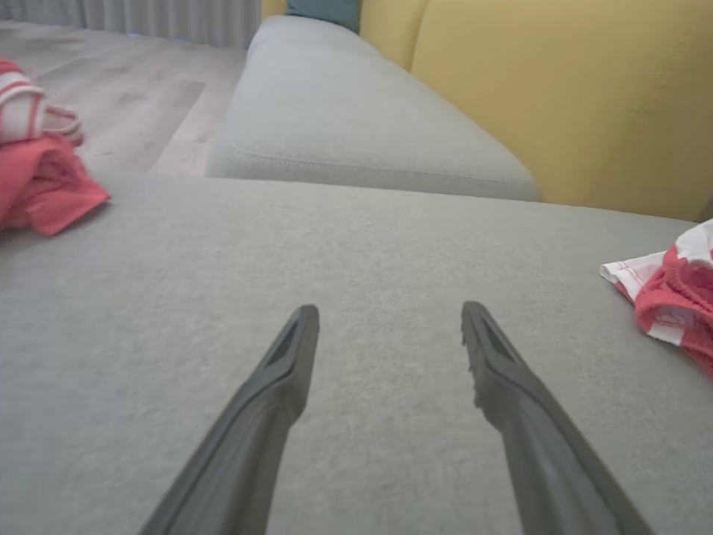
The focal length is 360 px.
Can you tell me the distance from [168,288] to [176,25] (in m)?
3.654

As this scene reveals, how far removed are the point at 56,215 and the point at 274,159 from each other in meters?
0.311

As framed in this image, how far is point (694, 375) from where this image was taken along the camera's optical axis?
207 mm

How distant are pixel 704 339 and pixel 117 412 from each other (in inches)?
13.12

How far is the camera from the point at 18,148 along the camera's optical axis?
0.785 ft

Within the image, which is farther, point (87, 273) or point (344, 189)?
point (344, 189)

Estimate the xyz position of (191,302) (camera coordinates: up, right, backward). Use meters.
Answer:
(-0.019, -0.092, -0.208)

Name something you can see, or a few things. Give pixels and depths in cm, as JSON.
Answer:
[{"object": "yellow backrest", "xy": [596, 96], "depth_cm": 56.5}]

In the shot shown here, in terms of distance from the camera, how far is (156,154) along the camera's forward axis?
1254 mm

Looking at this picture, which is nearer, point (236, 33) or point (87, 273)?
point (87, 273)

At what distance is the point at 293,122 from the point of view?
578 millimetres

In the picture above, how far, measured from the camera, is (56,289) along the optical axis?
0.676 feet

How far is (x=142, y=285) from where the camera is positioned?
215 mm

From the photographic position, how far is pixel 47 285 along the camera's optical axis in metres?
0.208

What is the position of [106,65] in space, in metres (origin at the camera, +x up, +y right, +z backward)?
(1.115, -1.373, -2.092)

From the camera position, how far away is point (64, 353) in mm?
174

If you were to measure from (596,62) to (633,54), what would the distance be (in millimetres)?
67

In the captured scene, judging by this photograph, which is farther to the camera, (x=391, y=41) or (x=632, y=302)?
(x=391, y=41)
